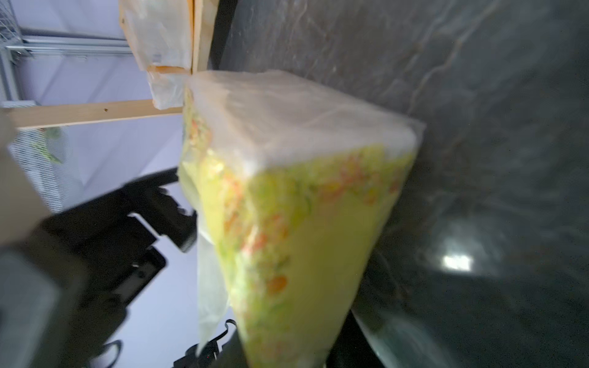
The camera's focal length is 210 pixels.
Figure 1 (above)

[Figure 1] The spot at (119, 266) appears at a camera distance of 14 cm.
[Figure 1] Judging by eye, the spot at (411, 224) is 6 cm from the camera.
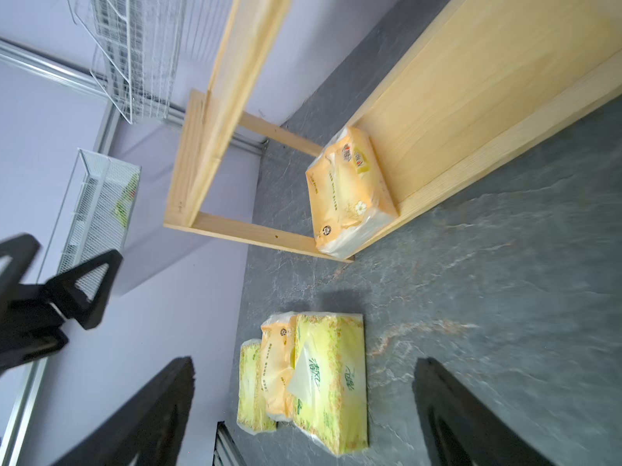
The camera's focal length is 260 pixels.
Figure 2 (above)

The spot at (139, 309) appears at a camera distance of 60 cm.
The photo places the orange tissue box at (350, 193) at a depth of 28 cm.
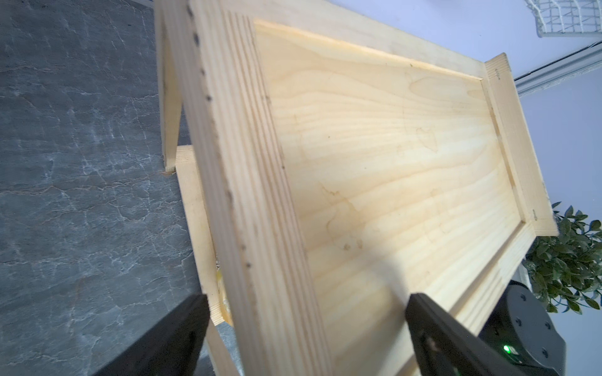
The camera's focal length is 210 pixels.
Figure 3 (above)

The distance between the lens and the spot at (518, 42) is 43 cm.
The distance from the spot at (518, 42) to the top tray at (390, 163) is 57 cm.
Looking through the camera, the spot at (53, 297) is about 18 cm away.
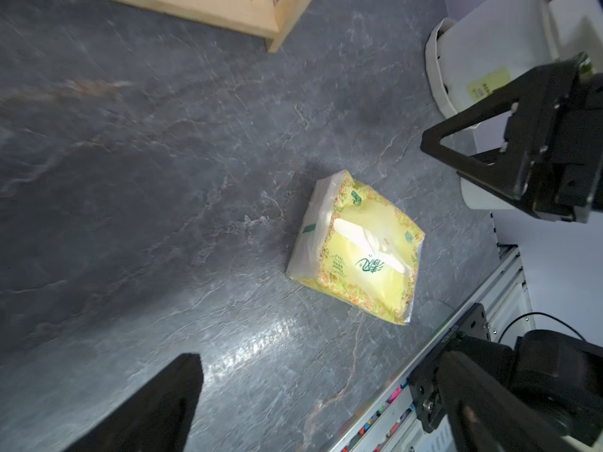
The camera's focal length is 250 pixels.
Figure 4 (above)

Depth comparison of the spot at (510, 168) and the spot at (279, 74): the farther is the spot at (279, 74).
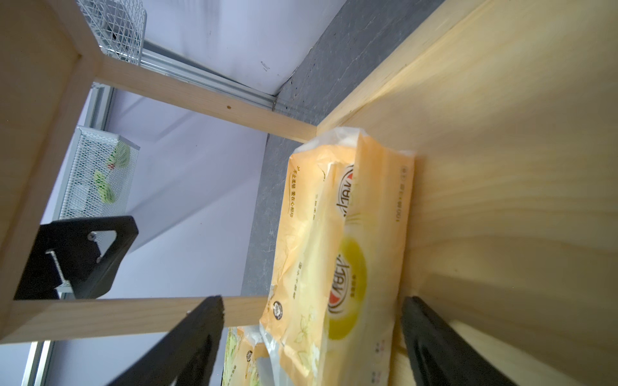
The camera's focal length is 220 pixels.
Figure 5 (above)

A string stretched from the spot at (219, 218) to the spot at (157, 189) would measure 16 cm.
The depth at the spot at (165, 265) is 56 cm.
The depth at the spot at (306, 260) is 13 cm.
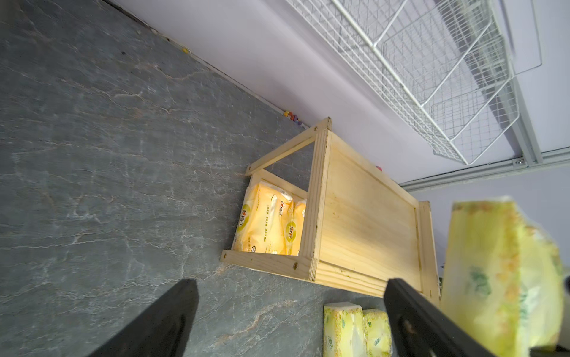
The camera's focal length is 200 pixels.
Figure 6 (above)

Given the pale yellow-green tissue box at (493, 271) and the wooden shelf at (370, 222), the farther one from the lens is the wooden shelf.
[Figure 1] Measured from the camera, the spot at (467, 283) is 5 cm away.
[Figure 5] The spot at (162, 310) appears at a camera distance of 16 cm.
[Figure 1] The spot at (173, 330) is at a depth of 61 cm.
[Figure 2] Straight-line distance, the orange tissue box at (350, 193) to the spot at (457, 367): 17 cm.
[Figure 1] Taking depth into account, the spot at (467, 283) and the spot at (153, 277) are 19 cm apart.
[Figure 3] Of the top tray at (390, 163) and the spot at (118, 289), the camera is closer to the top tray at (390, 163).
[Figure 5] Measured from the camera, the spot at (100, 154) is 39 cm away.
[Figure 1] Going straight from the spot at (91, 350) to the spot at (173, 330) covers 66 cm.
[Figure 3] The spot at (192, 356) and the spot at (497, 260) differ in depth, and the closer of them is the spot at (192, 356).
